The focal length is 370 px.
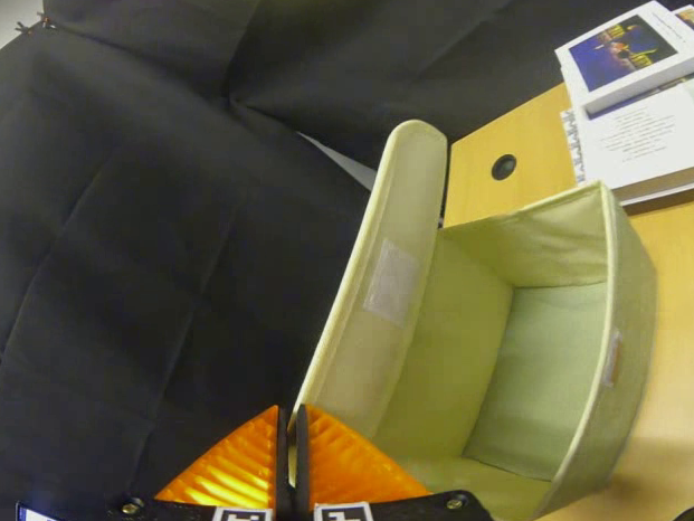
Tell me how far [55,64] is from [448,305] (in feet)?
3.739

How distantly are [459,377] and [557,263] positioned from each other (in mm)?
157

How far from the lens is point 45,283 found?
601 millimetres

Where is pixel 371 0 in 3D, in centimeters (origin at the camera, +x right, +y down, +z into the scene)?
(7.2, -56.1, 52.5)

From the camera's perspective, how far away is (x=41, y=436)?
1.716 ft

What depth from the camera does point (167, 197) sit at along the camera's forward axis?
0.772m

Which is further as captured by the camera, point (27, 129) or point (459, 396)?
point (27, 129)

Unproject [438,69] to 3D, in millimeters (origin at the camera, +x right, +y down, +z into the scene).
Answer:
(205, -446, 647)

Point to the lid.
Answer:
(374, 283)

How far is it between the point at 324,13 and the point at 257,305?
2.530ft

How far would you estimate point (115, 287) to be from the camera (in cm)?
68.7

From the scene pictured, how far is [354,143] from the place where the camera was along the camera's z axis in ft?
3.157

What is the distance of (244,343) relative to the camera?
82.4 centimetres

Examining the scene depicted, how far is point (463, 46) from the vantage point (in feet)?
1.868

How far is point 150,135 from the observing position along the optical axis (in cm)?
75.7

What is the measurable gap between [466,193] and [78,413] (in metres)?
1.010

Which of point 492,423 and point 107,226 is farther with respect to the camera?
point 107,226
